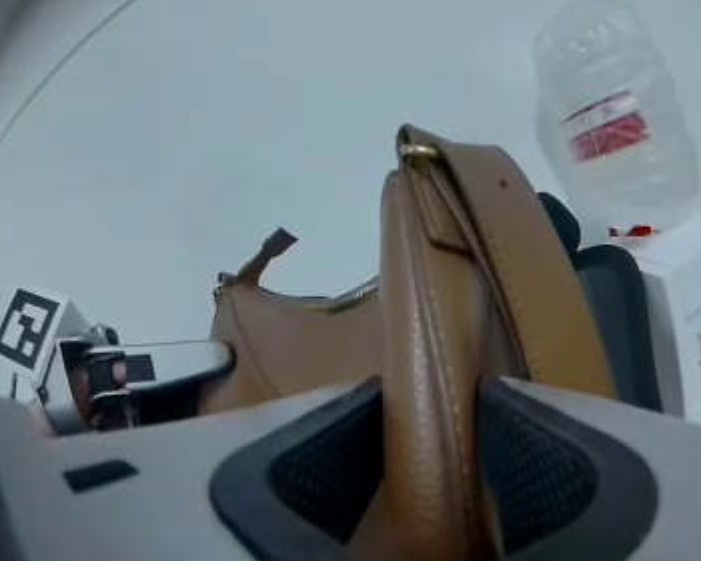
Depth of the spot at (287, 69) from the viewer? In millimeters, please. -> Roughly 660 millimeters.
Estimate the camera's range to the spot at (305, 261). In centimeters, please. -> It's roughly 74.2 centimeters from the lens.
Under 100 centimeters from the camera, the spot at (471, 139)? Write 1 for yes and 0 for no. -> 1
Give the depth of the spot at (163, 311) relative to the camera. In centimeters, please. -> Roughly 85.4 centimeters.
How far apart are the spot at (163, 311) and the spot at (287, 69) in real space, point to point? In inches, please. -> Approximately 28.8 inches.
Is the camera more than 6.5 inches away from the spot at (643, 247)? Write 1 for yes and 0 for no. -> 1
